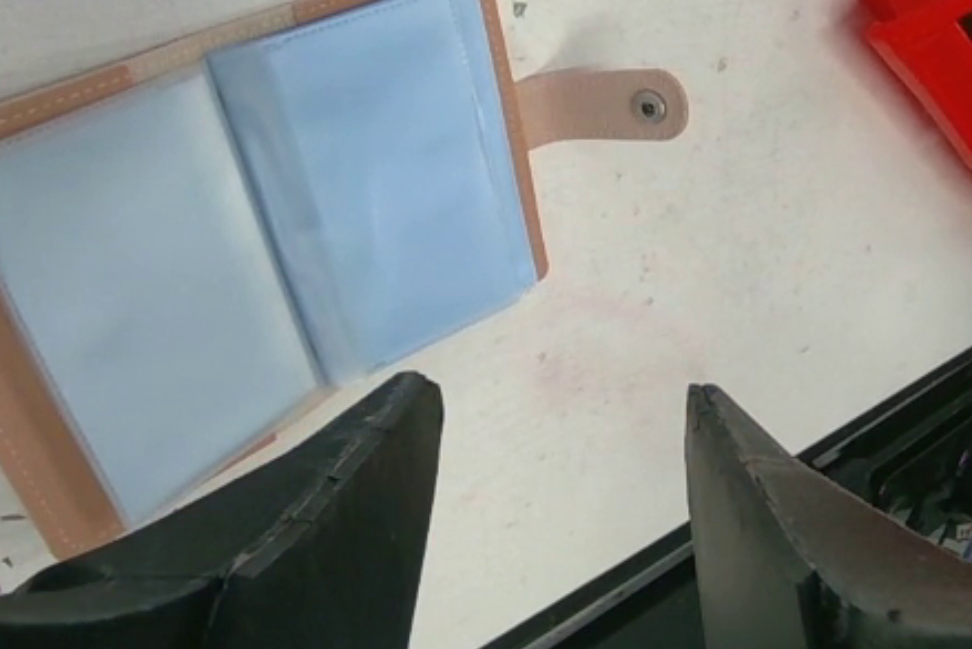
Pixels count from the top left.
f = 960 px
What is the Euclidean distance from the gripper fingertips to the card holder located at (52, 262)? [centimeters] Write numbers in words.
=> Thirteen centimetres.
